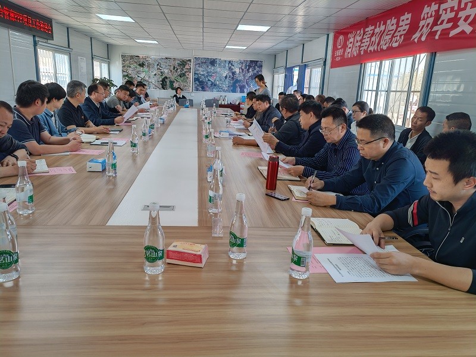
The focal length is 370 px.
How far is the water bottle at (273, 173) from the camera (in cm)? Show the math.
Opposite edges: (274, 155), (270, 191)
True size ≈ 22.5 cm
Apparent size = sqrt((274 - 270)^2 + (191 - 155)^2) = 36 px
Depth = focal length * true size / apparent size = 370 * 22.5 / 36 = 231.2 cm
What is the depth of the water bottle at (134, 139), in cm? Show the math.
Opposite edges: (134, 124), (134, 154)
True size ≈ 25.1 cm
Apparent size = 154 - 124 = 30 px
Depth = focal length * true size / apparent size = 370 * 25.1 / 30 = 309.6 cm
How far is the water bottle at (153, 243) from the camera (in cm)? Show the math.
Opposite edges: (155, 202), (153, 274)
True size ≈ 23.8 cm
Apparent size = sqrt((155 - 153)^2 + (274 - 202)^2) = 72 px
Depth = focal length * true size / apparent size = 370 * 23.8 / 72 = 122.3 cm
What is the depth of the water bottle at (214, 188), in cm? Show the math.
Opposite edges: (217, 169), (213, 214)
True size ≈ 22.1 cm
Apparent size = sqrt((217 - 213)^2 + (214 - 169)^2) = 45 px
Depth = focal length * true size / apparent size = 370 * 22.1 / 45 = 181.7 cm
